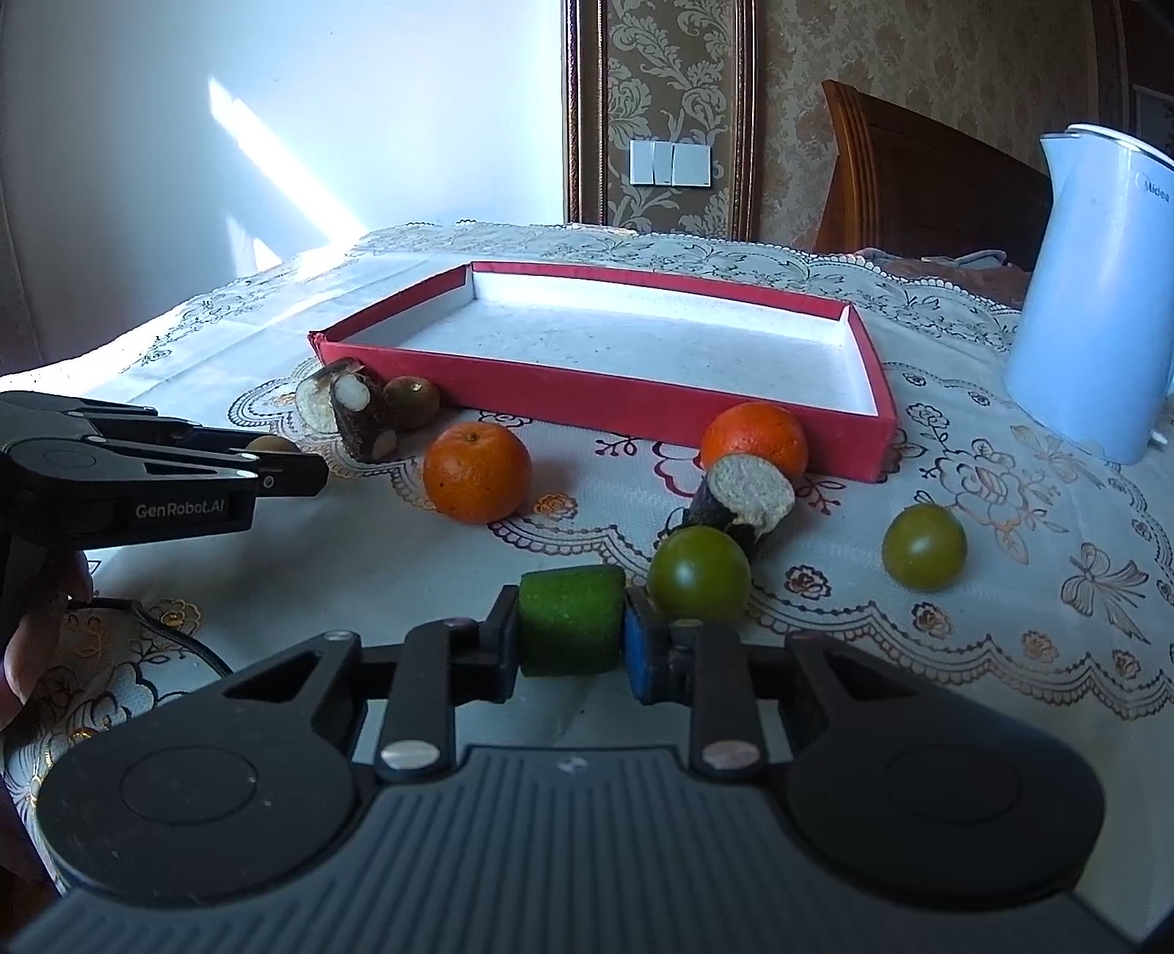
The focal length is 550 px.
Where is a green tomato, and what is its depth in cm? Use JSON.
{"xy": [698, 574], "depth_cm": 15.2}
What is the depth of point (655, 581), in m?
0.16
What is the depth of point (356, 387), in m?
0.23
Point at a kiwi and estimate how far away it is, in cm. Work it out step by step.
Location: (413, 398)
Endpoints: (406, 375), (420, 427)
Size in the image = sqrt((420 - 406)^2 + (427 - 375)^2) = 54 px
Physical size ≈ 2.8 cm
Depth = focal length * physical size / size in the image = 550 * 2.8 / 54 = 28.5 cm
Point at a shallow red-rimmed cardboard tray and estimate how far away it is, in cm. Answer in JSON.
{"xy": [625, 352], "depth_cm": 34.4}
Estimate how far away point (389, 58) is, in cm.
74.1
